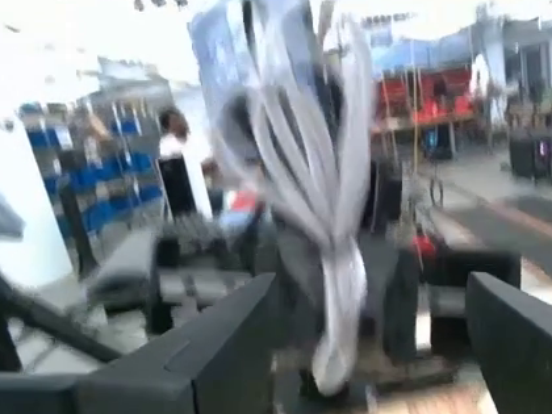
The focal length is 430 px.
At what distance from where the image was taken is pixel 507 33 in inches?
178.73

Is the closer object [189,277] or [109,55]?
[189,277]

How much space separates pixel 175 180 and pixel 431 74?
399.9 cm

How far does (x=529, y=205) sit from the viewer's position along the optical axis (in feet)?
12.219

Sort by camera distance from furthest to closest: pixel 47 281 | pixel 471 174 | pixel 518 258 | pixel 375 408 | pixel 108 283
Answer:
pixel 471 174
pixel 47 281
pixel 108 283
pixel 375 408
pixel 518 258

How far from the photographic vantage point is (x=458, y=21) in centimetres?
461.9

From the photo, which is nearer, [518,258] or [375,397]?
[518,258]

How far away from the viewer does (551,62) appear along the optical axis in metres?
4.446

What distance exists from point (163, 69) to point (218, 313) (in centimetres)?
551.7

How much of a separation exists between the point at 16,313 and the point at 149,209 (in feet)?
17.924

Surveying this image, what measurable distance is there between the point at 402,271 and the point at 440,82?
5.157 metres

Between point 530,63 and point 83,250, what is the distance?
5117 mm

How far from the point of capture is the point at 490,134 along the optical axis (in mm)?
4750

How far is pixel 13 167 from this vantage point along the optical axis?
398.0 centimetres

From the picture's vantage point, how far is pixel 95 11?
5.062m

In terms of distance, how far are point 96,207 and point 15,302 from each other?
506.9 cm

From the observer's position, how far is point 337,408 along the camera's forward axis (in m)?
0.507

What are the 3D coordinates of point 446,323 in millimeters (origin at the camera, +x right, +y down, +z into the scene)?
(88, 61, 209)

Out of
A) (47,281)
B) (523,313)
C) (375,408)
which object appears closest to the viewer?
(523,313)

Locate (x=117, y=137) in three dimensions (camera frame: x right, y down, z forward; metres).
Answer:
(-1.874, -0.834, 5.438)

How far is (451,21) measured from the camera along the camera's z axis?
15.193 ft

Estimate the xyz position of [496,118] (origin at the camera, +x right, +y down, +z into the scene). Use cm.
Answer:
(258.5, -104.0, 471.4)

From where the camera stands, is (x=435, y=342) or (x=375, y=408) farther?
(x=375, y=408)
